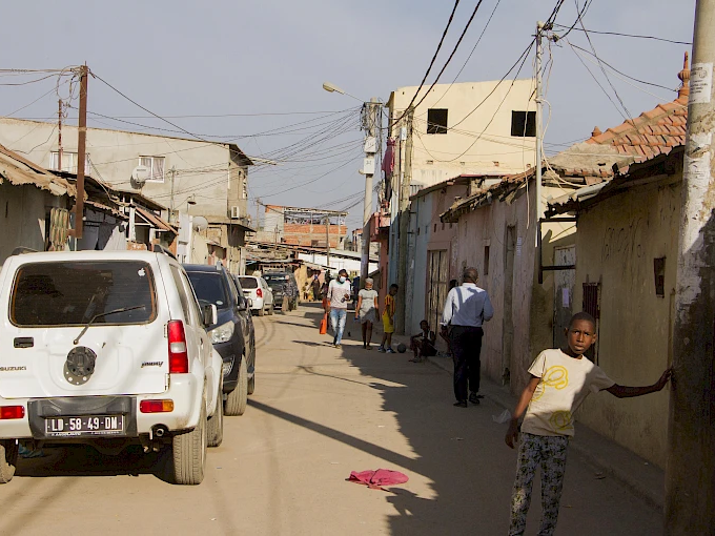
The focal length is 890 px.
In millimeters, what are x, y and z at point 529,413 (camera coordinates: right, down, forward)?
(1022, 866, 5298)

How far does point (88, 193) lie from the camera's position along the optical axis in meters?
17.8

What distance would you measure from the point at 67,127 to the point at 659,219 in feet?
134

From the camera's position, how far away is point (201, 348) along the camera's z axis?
779cm

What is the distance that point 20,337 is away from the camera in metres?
6.79

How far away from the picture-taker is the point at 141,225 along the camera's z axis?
67.0 feet

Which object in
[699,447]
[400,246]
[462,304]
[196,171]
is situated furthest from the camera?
[196,171]

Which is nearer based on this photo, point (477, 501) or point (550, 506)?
point (550, 506)

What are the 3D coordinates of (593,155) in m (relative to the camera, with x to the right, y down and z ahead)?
(3.82, -1.83, 14.41)

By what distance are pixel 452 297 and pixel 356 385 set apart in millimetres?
3160

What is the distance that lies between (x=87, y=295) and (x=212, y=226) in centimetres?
3875

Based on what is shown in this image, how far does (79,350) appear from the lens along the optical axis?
680 cm

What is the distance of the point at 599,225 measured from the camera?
1036 cm

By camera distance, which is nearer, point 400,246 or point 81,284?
point 81,284

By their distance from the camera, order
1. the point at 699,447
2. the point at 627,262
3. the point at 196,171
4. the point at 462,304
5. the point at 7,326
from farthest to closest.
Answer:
the point at 196,171 > the point at 462,304 > the point at 627,262 > the point at 7,326 > the point at 699,447

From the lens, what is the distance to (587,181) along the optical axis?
13827 mm

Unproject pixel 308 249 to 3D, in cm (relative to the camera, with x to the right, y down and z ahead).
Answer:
(-347, -131, 6331)

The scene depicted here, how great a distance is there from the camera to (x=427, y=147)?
39604 mm

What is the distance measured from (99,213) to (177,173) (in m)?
27.4

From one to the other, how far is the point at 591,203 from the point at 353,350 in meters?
12.5

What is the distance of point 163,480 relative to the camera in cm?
746

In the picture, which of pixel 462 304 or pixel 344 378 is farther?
pixel 344 378

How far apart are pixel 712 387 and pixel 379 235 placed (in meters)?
34.8
